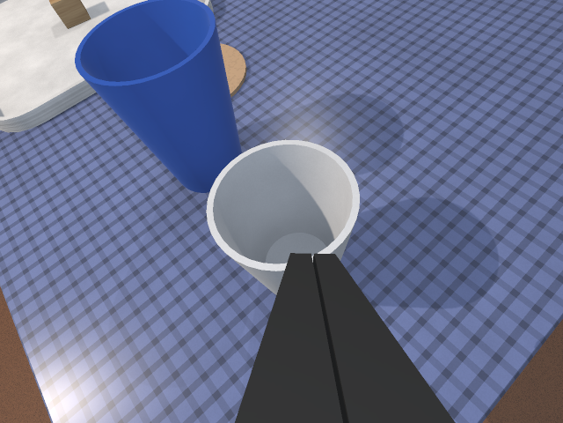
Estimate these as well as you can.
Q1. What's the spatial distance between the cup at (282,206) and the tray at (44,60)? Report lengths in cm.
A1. 36 centimeters.

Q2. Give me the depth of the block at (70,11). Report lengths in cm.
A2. 40 centimeters.

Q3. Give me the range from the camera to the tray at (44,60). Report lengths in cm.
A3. 38 centimeters.

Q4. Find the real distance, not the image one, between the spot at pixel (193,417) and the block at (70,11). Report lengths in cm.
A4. 45 centimeters.

